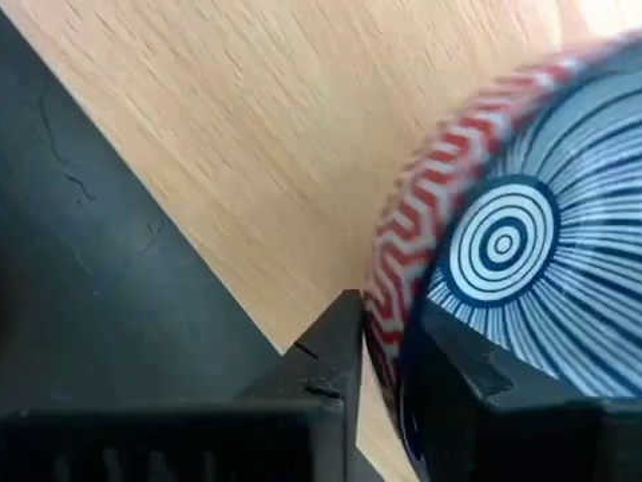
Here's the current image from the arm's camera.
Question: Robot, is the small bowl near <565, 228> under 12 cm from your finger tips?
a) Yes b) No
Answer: a)

